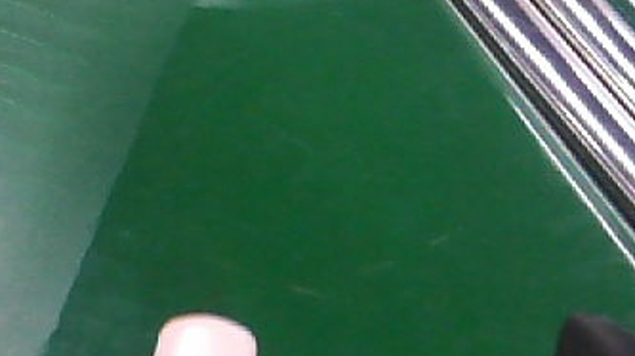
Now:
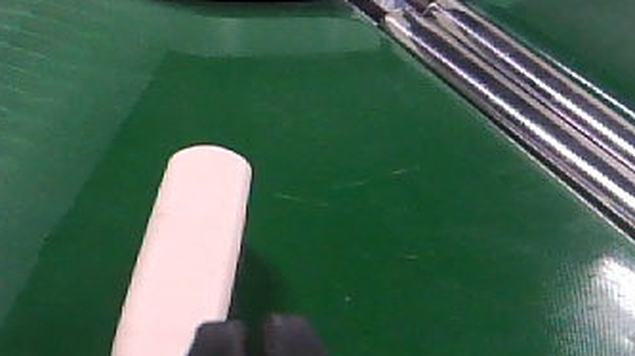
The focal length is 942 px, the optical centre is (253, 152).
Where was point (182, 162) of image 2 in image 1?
[173, 349]
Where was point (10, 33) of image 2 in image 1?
out of view
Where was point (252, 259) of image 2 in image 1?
out of view
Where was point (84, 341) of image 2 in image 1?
out of view
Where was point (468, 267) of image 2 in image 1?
out of view
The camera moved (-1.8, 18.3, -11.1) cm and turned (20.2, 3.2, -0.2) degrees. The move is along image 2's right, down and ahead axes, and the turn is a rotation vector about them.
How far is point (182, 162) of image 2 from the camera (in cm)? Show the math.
Match in image 1: (173, 349)
Lens distortion: small
Corrected for the turn = (173, 349) rotated by (-20.2, -3.2, 0.2) degrees = (101, 744)
Shift in y = 744 − 162 = 582 px
Pixels from centre = 744 − 152 = 592 px
Depth = (focal length × move down − pixels from centre × move ahead) ÷ shift = (942 × 18.3 − 592 × (-11.1)) ÷ 582 = (17238.6 − (-6571.2)) ÷ 582 = 23809.8 ÷ 582 = 40.9 cm
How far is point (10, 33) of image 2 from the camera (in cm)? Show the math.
Match in image 1: out of view, so can't triangulate
Estimated depth ≈ 59.0 cm
